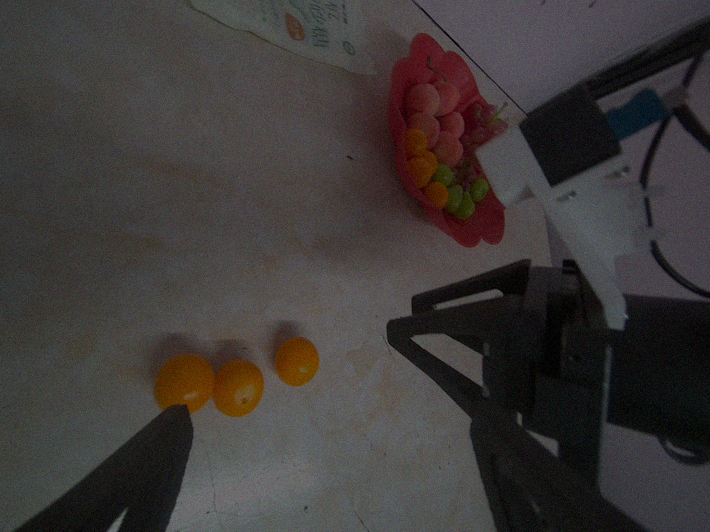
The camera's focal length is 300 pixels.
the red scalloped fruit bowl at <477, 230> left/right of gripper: Right
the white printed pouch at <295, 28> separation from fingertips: 32.6 cm
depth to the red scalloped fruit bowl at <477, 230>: 38.5 cm
